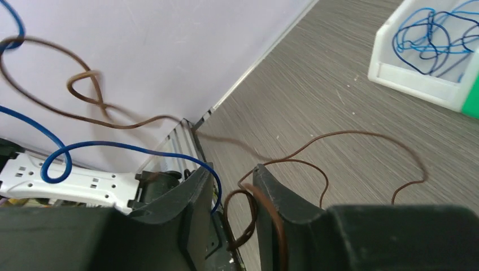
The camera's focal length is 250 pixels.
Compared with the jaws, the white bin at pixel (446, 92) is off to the right.
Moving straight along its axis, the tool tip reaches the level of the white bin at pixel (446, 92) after 12.9 centimetres.
